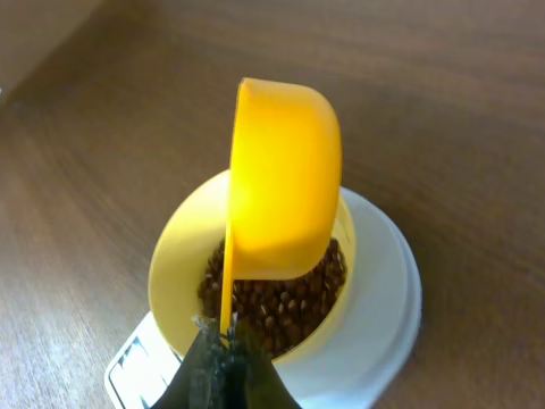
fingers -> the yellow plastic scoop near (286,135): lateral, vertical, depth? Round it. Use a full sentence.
Using the gripper's own axes, the move from the fingertips to the yellow plastic scoop is 2cm right, 4cm up and 4cm forward.

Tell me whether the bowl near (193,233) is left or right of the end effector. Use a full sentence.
In the photo, the bowl is found to the left of the gripper.

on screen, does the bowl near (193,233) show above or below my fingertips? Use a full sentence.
In the image, the bowl near (193,233) is above the fingertips.

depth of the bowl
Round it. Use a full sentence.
The z-distance from the camera to the bowl is 24cm.

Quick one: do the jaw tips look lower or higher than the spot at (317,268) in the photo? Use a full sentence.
The jaw tips are lower in the photo.

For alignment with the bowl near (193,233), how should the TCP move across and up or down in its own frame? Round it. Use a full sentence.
The alignment correction needed for the bowl near (193,233) in the gripper's frame is 3cm left and 5cm down.

